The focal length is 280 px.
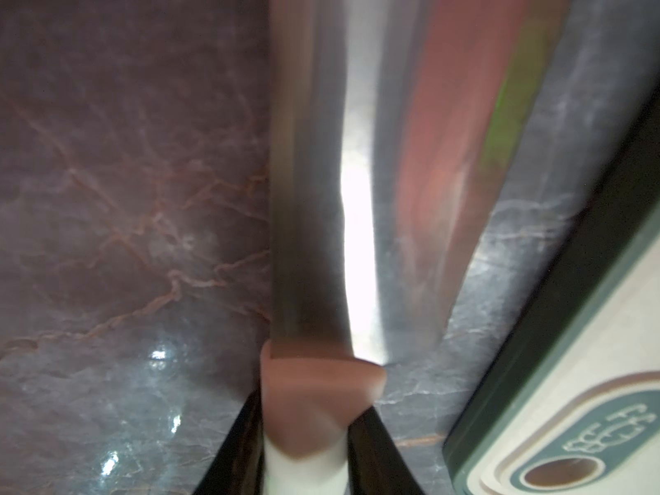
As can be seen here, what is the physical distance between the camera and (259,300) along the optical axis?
7.2 cm

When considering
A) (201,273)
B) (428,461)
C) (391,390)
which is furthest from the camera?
(428,461)

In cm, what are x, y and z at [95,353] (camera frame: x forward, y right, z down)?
(8.0, -7.2, 3.1)

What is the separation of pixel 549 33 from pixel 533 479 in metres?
0.13

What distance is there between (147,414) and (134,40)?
112 millimetres

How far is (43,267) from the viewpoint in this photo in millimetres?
63

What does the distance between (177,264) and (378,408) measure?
0.264ft

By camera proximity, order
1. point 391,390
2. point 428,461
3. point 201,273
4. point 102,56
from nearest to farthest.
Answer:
point 102,56 < point 201,273 < point 391,390 < point 428,461

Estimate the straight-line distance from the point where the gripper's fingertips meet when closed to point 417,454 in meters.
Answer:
0.06

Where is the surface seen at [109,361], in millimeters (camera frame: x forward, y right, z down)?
(82, -70, 34)

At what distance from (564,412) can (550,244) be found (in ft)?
0.17

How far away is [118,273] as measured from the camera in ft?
0.21

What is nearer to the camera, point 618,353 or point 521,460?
point 618,353

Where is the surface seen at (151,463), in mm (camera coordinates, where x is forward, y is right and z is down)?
(117, -79, 90)

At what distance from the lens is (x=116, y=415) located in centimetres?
9.7

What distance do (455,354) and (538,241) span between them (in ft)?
0.12

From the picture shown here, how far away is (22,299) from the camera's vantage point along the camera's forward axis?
6.8 centimetres

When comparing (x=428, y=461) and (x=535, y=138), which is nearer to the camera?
(x=535, y=138)

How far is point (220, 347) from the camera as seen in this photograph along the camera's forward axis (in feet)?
0.26

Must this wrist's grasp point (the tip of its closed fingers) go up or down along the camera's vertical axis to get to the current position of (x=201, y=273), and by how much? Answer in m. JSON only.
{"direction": "up", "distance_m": 0.044}

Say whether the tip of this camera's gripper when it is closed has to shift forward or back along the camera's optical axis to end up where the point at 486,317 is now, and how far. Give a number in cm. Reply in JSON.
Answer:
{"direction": "back", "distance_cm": 1.7}

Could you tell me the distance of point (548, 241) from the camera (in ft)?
0.22

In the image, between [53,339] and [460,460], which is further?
[460,460]

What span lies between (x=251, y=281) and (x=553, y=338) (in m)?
0.07

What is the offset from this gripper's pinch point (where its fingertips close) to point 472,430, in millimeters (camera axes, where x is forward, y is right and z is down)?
(2, 55, 8)

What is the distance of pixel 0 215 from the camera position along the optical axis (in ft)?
0.18

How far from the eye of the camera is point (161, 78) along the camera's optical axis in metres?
0.04
